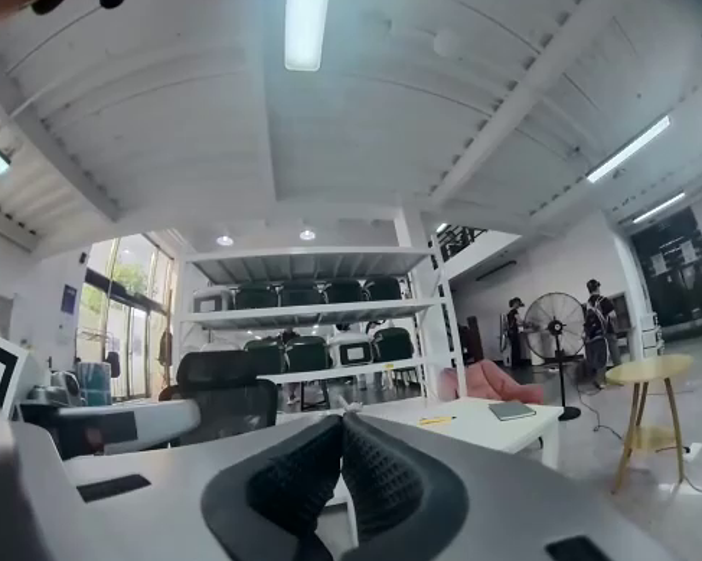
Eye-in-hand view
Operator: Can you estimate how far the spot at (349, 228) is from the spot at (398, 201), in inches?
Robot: Close to 87.2 in.
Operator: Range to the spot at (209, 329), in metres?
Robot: Maybe 1.692 m.
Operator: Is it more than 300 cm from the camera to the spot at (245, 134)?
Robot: no
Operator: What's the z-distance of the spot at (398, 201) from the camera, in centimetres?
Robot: Approximately 259.8 cm.
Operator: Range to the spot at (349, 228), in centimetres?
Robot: About 472.4 cm from the camera.
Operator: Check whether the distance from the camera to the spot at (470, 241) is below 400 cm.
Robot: no
